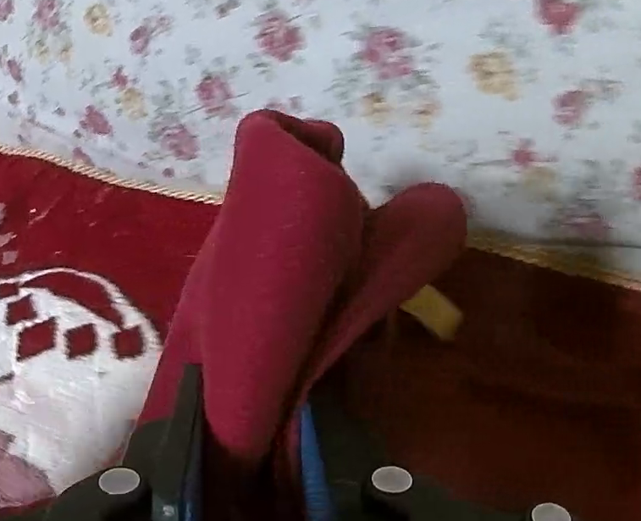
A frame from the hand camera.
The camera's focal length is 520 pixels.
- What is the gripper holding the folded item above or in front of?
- A dark red surface with a white design
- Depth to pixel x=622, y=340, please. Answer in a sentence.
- The camera is separated from pixel x=622, y=340 by 10.1 inches.
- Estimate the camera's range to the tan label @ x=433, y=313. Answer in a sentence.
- From where the picture was taken, the tan label @ x=433, y=313 is about 10.5 inches away.
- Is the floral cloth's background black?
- No, it's white or pale.
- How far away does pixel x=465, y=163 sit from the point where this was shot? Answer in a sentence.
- Pixel x=465, y=163 sits 10.7 inches from the camera.
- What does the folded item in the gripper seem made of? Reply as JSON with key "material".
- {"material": "fabric"}
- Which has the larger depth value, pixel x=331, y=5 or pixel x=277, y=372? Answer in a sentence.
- Comparing pixel x=331, y=5 with pixel x=277, y=372, the object at greater depth is pixel x=331, y=5.
